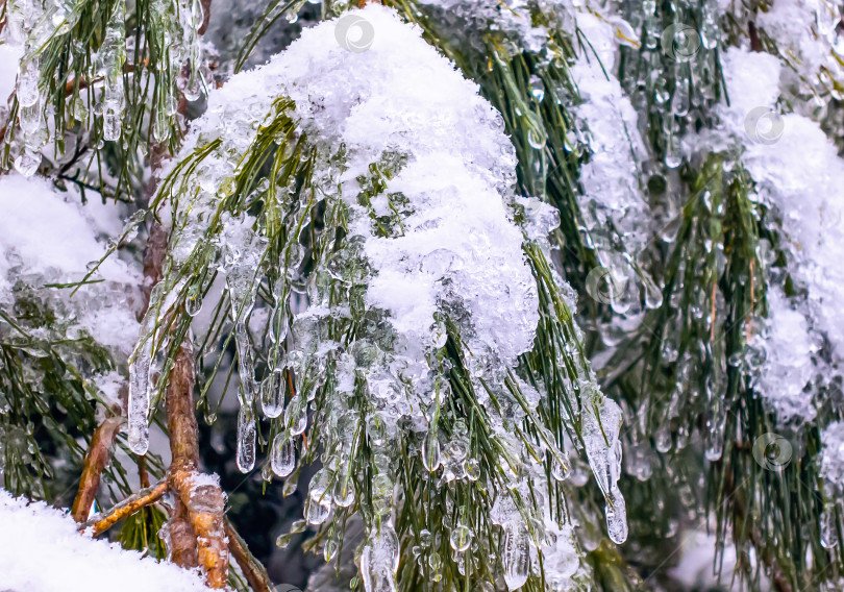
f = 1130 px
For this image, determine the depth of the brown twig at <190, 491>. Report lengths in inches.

13.5 inches

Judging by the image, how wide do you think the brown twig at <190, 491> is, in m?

0.014 metres

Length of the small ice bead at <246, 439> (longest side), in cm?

2.0 centimetres

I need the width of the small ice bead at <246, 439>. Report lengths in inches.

0.2 inches

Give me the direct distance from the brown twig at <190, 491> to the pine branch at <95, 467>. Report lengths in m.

0.046 metres

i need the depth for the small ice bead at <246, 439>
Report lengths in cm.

32.6 centimetres

